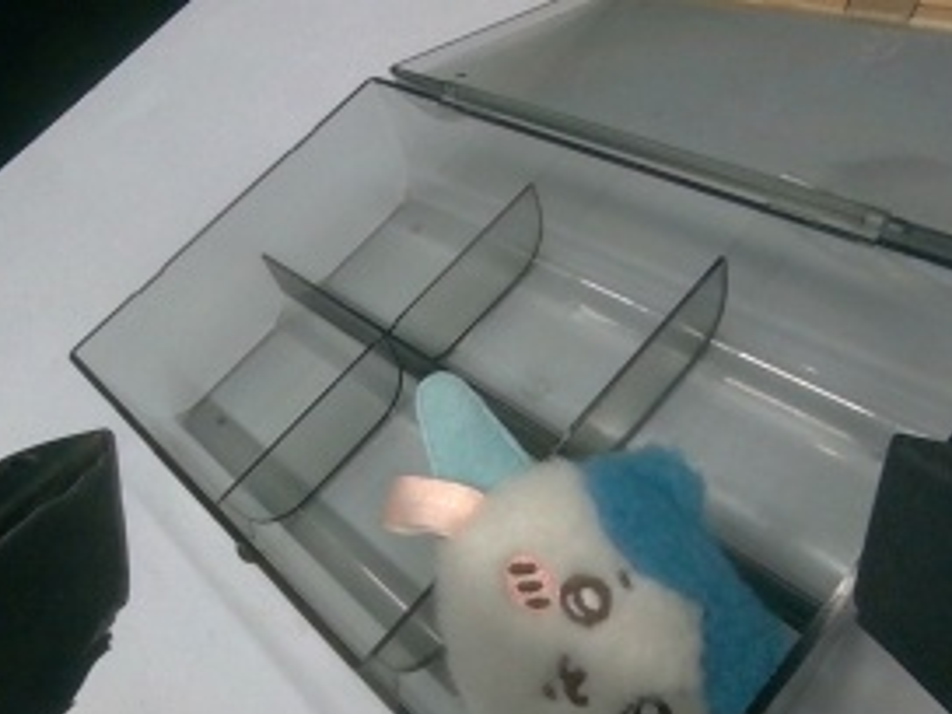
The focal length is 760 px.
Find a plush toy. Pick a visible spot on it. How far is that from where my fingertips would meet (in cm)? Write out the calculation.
Where the fingertips would meet: at (472, 463), depth ≈ 11.2 cm
Plush toy: at (617, 642), depth ≈ 12.3 cm
Forward = object depth - fingertip depth = 12.3 - 11.2 = 1.1 cm
Right of the fingertips ≈ 2.5 cm
Down from the fingertips ≈ 3.0 cm
Total distance = sqrt(forward^2 + right^2 + down^2) = sqrt(1.1^2 + 2.5^2 + 3.0^2) = 4.1 cm
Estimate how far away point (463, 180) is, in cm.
24.3
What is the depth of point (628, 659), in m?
0.12
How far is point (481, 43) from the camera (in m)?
0.29
